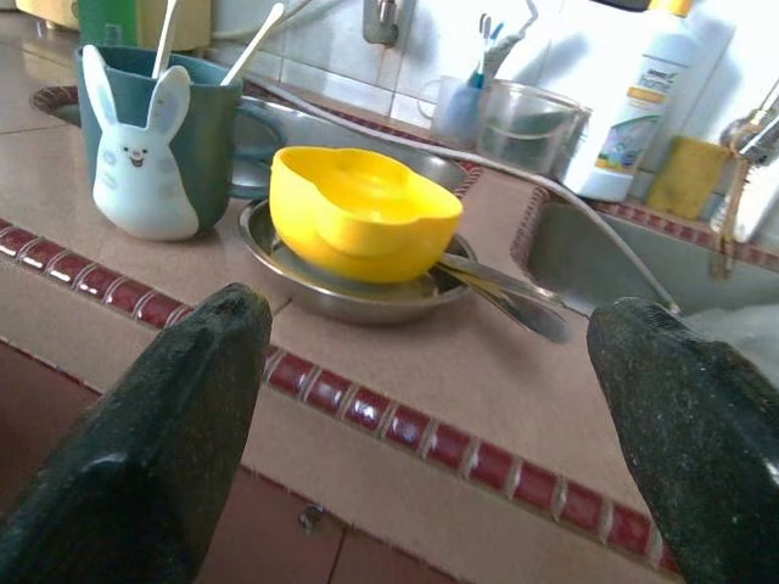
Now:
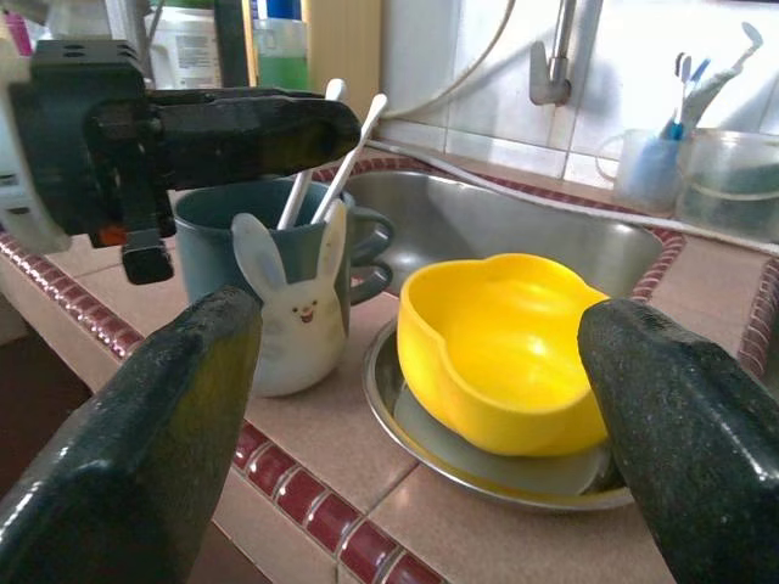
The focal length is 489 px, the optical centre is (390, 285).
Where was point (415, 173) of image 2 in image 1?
[251, 97]
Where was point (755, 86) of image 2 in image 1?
[533, 53]
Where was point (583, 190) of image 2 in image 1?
[406, 127]
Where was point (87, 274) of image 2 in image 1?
out of view
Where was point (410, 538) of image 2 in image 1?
[289, 343]
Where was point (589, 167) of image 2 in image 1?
[412, 107]
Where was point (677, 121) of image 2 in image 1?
[479, 71]
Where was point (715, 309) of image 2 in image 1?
[500, 215]
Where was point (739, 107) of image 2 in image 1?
[523, 66]
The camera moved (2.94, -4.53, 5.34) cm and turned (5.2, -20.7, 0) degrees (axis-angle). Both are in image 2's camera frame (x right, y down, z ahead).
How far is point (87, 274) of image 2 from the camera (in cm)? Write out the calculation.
Match in image 1: out of view, so can't triangulate
Estimated depth ≈ 35.9 cm
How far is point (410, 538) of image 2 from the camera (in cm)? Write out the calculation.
Match in image 1: (289, 343)
Lens distortion: small
Without the rotation = (289, 343) rotated by (-5.2, 20.7, 0) degrees = (468, 388)
Disparity in y = 388 - 538 = -150 px
Pixels from centre = 388 - 285 = 103 px
Depth = (focal length * move down - pixels from centre * move ahead) / disparity = (489 * (-4.53) - 103 * 5.34) / (-150) = (-2215.17 - 550.02) / (-150) = -2765.19 / (-150) = 18.4 cm
